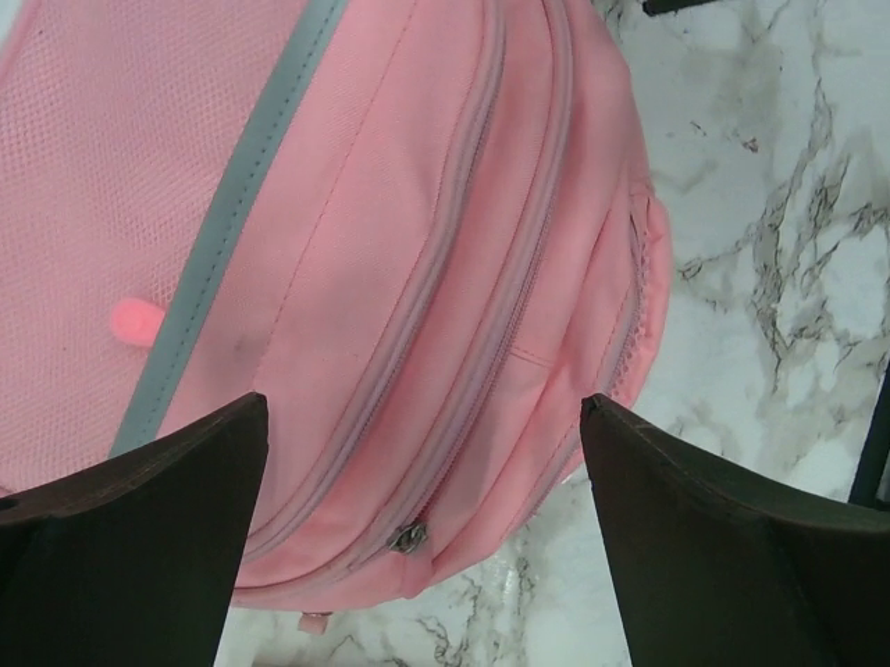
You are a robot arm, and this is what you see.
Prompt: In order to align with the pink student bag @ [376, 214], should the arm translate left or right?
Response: left

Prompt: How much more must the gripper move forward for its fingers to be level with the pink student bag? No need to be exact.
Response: 5 centimeters

